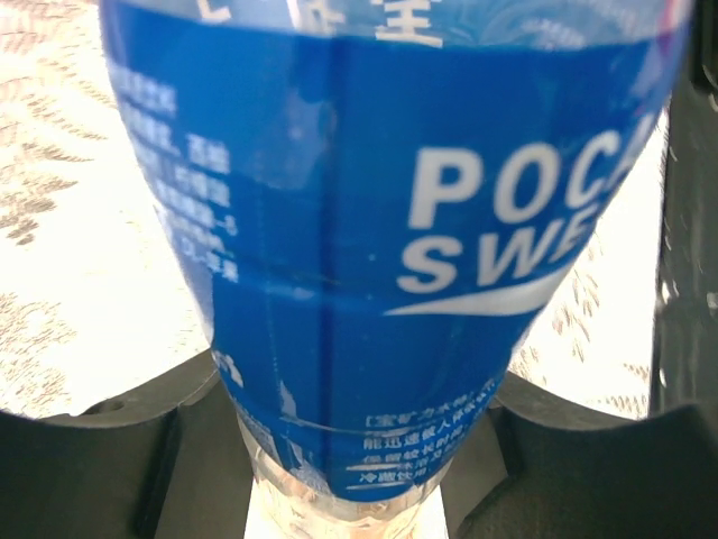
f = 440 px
### How far away does pixel [223, 164] sit from the point where this was shot? Answer in a sentence.
The camera's distance to pixel [223, 164] comes out to 0.043 m.

### Is pixel [302, 249] located more distant from the camera compared to pixel [706, 192]? Reply YES or NO.
NO

### How far would I have to move to get from pixel [384, 62] to pixel [706, 192] in a straight line? Answer in a sentence.
The straight-line distance between pixel [384, 62] and pixel [706, 192] is 0.283 m.

### Guess how far pixel [384, 62] is from the lens. Answer in a sentence.
Pixel [384, 62] has a depth from the camera of 0.038 m.

